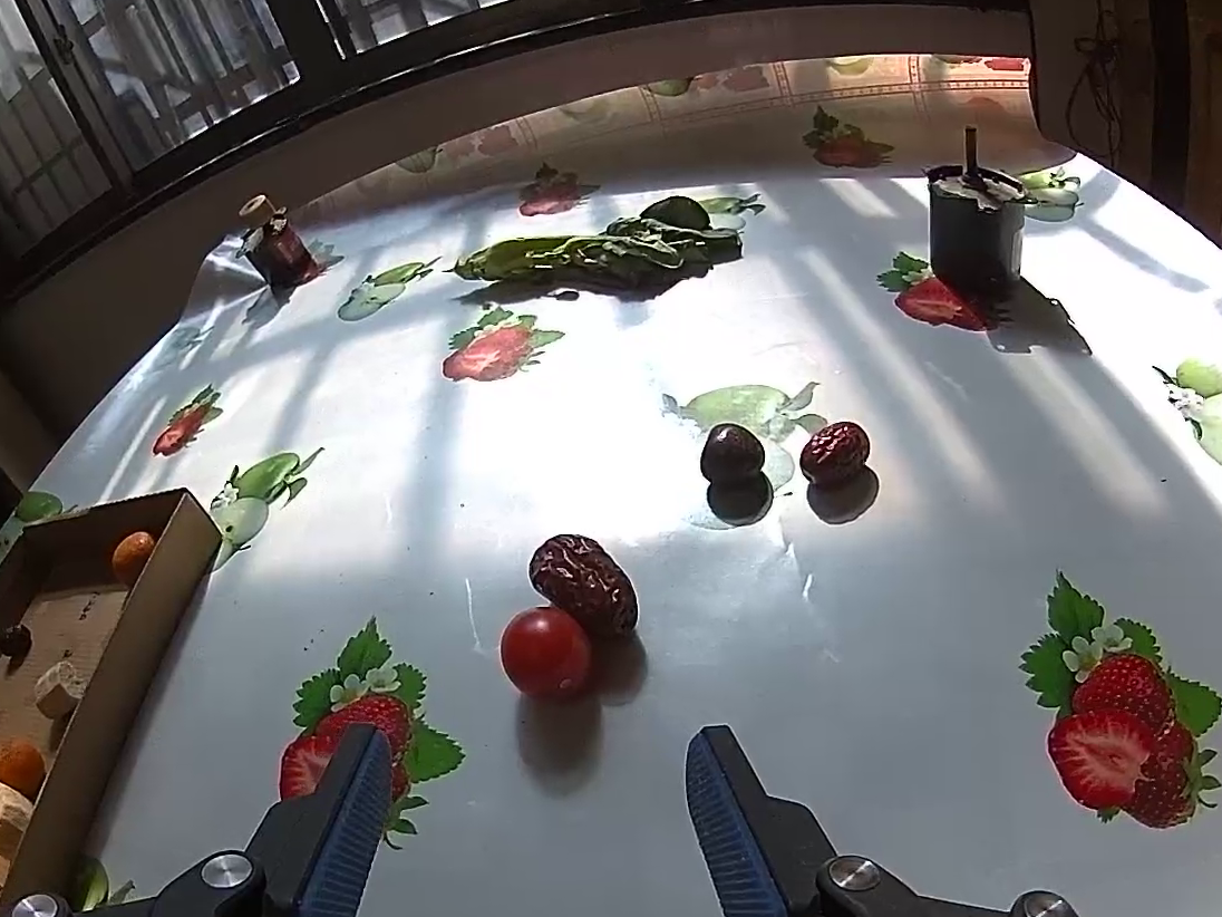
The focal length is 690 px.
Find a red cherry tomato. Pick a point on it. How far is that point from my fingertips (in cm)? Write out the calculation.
Where the fingertips would meet: at (540, 748), depth ~ 12.9 cm
Red cherry tomato: at (548, 657), depth ~ 21.2 cm
Forward = object depth - fingertip depth = 21.2 - 12.9 = 8.3 cm
Right of the fingertips ~ 0.3 cm
Down from the fingertips ~ -0.6 cm
Distance = sqrt(forward**2 + right**2 + down**2) = sqrt(8.3**2 + 0.3**2 + (-0.6)**2) = 8.3 cm
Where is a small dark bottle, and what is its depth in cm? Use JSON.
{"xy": [275, 250], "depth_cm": 61.6}
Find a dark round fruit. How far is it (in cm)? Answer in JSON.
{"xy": [833, 456], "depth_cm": 23.8}
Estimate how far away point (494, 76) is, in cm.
101.7
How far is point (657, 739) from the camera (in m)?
0.21
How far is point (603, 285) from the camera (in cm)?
41.2
